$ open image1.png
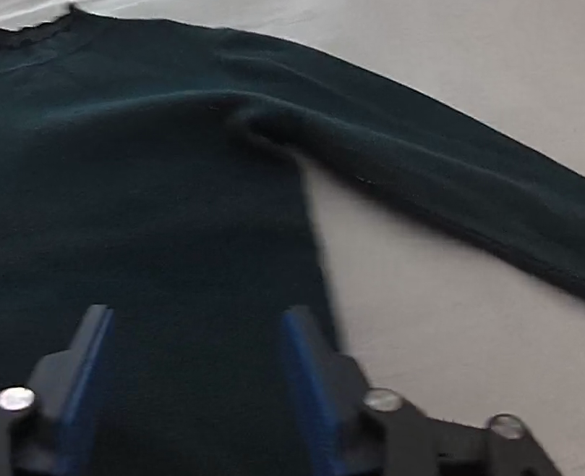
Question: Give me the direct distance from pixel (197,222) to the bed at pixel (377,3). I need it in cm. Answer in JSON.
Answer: {"answer_cm": 34.5}

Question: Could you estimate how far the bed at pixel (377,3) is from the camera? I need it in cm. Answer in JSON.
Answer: {"answer_cm": 43.9}

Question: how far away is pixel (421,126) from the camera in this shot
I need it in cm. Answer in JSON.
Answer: {"answer_cm": 30.6}

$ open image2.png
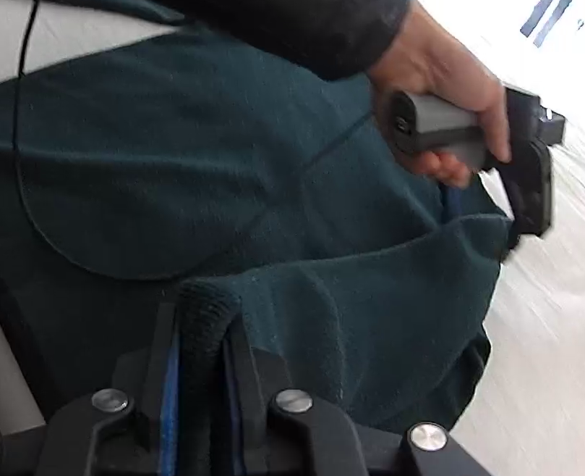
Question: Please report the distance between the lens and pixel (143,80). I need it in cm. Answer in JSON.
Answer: {"answer_cm": 36.5}

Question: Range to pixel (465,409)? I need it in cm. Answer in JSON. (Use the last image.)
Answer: {"answer_cm": 34.0}

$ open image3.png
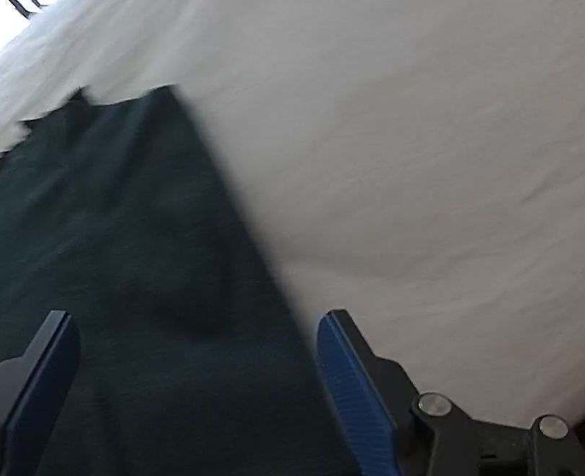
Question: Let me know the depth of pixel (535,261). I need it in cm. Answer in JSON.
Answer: {"answer_cm": 16.7}

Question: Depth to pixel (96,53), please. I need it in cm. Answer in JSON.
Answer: {"answer_cm": 53.9}

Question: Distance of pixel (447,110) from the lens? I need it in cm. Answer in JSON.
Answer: {"answer_cm": 23.1}

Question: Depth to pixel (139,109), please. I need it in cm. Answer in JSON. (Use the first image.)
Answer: {"answer_cm": 29.4}

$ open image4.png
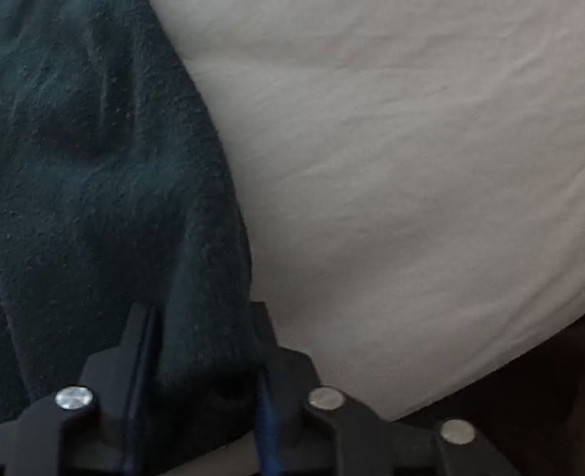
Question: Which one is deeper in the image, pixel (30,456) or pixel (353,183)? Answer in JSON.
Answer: {"answer": "pixel (353,183)"}

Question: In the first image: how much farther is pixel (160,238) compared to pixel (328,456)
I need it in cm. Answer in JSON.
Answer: {"answer_cm": 16.7}

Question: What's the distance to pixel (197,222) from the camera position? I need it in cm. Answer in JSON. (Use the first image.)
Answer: {"answer_cm": 25.2}

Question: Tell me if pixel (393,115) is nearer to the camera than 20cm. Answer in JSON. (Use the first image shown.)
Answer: {"answer": false}

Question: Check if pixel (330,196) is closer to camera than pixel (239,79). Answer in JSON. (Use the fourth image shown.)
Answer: {"answer": true}

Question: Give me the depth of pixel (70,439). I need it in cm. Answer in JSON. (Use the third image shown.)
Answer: {"answer_cm": 19.0}

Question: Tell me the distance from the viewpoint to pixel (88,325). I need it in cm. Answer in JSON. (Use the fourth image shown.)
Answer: {"answer_cm": 12.7}

